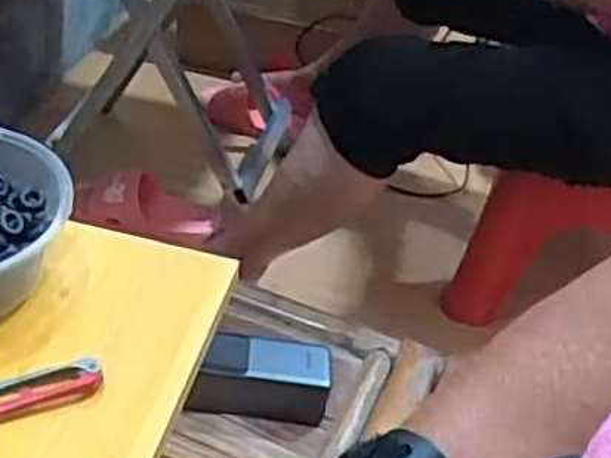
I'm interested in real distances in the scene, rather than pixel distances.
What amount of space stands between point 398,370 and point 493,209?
1.449ft

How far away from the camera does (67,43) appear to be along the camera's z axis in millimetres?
1616

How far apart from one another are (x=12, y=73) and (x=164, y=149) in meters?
0.293

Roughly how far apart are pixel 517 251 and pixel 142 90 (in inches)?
28.52

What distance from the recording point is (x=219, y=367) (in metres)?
0.753

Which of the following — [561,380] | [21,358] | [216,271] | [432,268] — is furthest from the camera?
[432,268]

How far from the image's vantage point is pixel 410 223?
1.392 metres

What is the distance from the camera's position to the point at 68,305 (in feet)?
1.633

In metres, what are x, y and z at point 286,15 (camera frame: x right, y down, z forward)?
(-0.034, -0.368, 1.529)

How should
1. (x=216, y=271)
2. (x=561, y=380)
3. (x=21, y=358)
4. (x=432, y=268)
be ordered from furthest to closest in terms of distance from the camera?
(x=432, y=268) > (x=216, y=271) > (x=21, y=358) > (x=561, y=380)

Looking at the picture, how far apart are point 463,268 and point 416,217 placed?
169 mm

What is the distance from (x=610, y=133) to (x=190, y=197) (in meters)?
0.627

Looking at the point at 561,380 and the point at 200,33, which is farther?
the point at 200,33

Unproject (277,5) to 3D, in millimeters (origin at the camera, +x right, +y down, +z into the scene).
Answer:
(-49, -381, 1507)

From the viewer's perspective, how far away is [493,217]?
1.239 meters

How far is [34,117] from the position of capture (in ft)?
5.286

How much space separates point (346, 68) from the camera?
95.3 cm

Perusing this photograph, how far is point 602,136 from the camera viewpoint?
39.49 inches

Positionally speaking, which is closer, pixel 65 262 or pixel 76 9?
pixel 65 262

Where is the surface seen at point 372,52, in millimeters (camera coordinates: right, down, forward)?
(69, -188, 953)

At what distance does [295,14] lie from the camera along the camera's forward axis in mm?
1532

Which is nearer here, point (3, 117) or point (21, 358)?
point (21, 358)

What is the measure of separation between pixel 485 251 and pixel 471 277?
42mm
